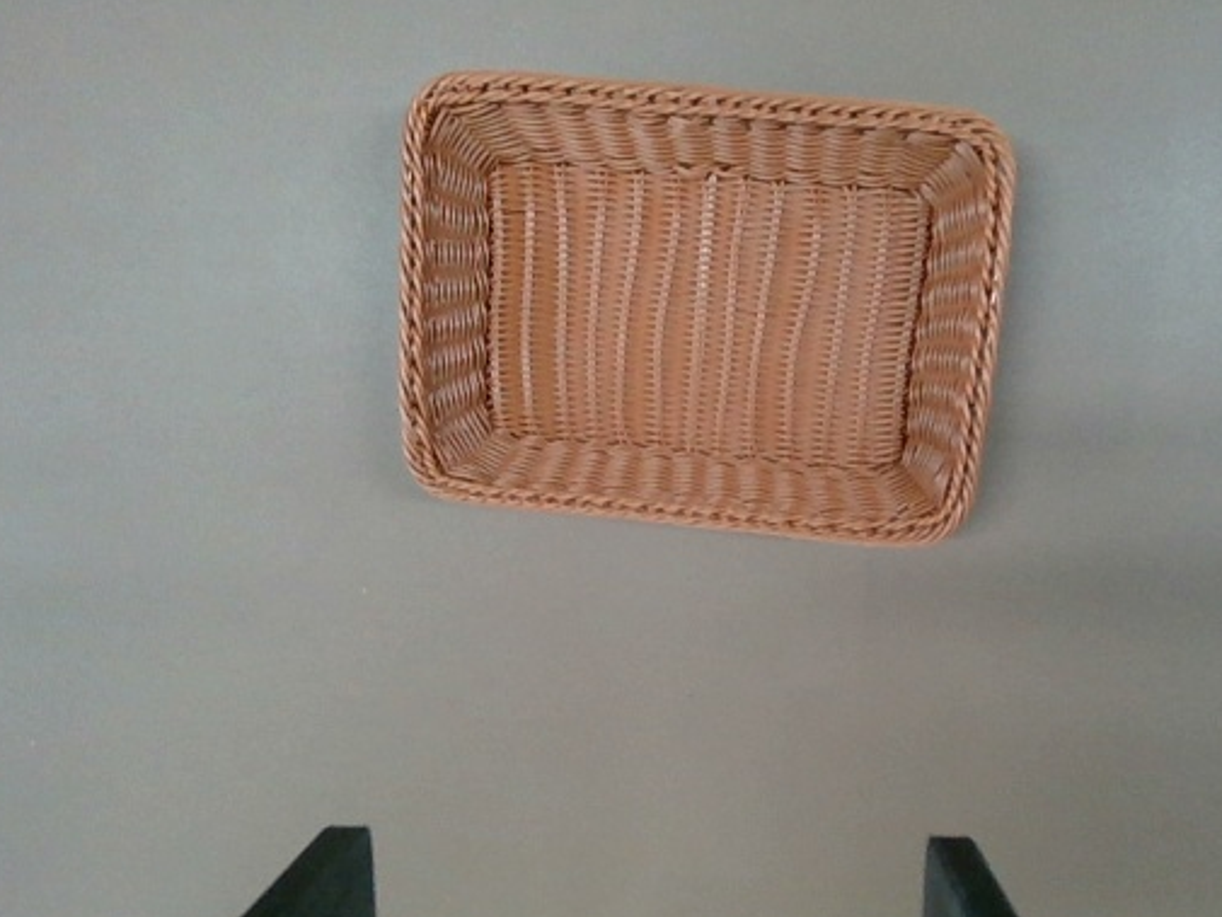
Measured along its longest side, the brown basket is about 344 millimeters.
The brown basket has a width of 244 millimeters.
